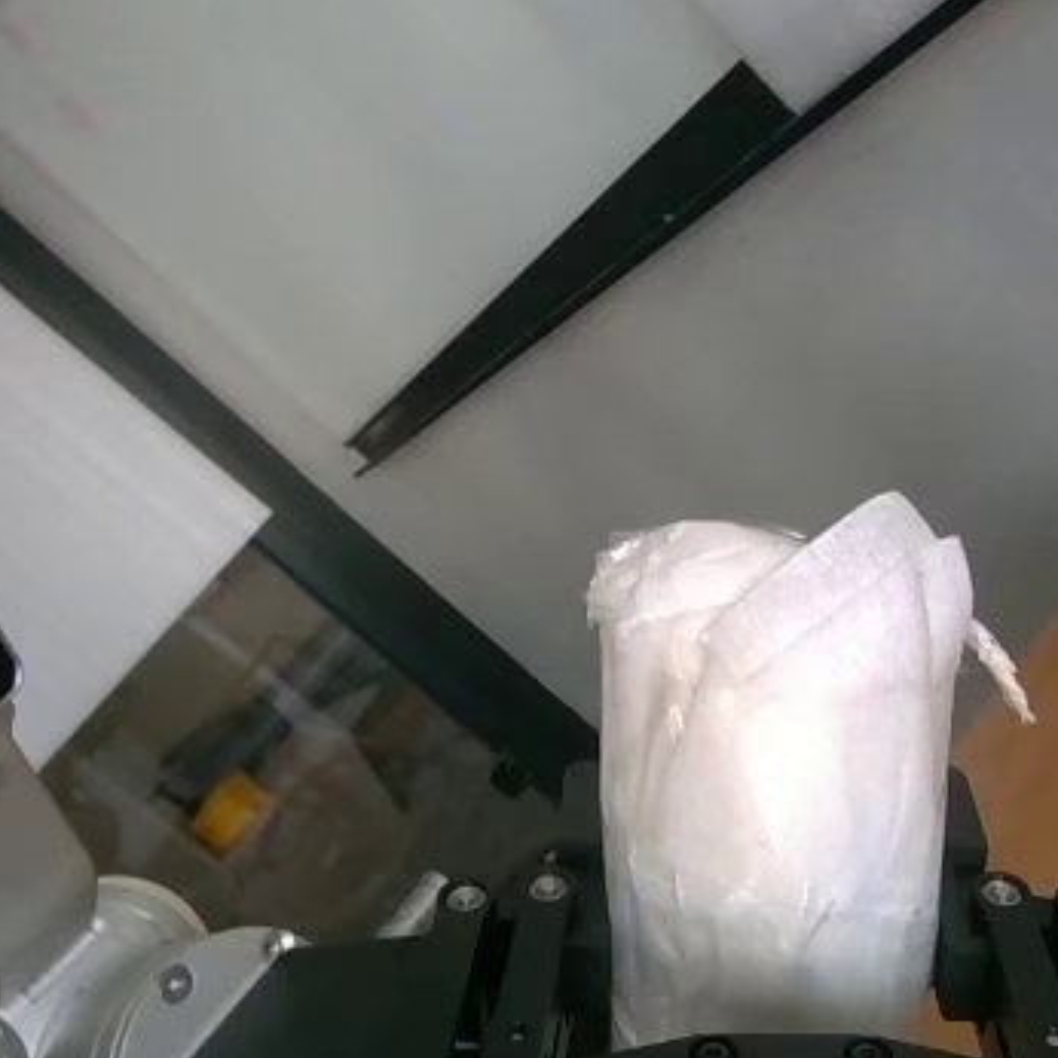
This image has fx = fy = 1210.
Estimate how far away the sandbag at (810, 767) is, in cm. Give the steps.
Real size ≈ 4.3 cm
Endpoints: (602, 780), (949, 759)
Size in pixels = sqrt((949 - 602)^2 + (780 - 759)^2) = 348 px
Depth = focal length * real size / size in pixels = 1210 * 4.3 / 348 = 15.0 cm
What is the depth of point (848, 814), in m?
0.140
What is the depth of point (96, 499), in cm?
202.1
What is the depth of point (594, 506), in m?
1.451
